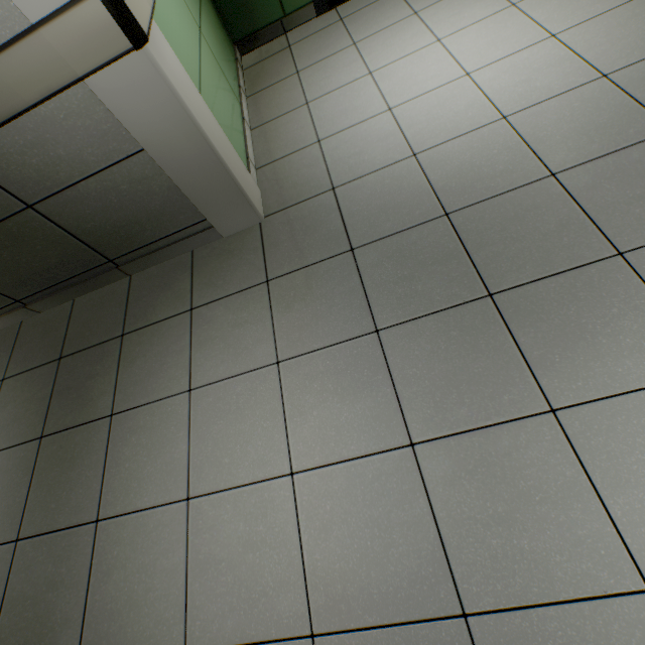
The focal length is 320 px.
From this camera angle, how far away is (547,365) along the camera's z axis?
1.20 m

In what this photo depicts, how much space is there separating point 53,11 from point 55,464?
6.57 feet

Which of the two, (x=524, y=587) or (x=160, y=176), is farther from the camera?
(x=160, y=176)

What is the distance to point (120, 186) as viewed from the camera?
1701mm

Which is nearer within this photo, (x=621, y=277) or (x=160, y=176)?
(x=621, y=277)

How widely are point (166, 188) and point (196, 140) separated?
35cm

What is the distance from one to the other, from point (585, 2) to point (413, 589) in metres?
3.22

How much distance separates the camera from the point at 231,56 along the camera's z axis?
2824mm

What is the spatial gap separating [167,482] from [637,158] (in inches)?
101

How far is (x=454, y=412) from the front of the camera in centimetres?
123

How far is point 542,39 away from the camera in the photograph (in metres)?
1.94

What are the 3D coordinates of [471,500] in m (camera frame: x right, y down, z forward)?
(0.51, 0.61, 1.10)

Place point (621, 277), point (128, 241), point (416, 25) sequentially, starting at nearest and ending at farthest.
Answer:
point (621, 277) → point (128, 241) → point (416, 25)

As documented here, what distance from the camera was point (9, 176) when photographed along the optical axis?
5.11 feet

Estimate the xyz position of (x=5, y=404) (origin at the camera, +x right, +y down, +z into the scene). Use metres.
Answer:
(-2.05, 0.53, 2.08)

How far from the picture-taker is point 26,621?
1.42 metres

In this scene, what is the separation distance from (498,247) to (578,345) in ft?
1.72

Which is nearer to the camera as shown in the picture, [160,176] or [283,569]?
[283,569]

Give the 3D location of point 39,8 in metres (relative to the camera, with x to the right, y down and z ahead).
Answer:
(-0.96, -1.06, 1.09)

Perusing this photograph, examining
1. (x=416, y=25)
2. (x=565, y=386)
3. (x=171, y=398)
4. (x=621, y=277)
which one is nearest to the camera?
(x=565, y=386)

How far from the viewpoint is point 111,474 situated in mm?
1601

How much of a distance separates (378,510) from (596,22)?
2.86 m

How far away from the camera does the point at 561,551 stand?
974mm
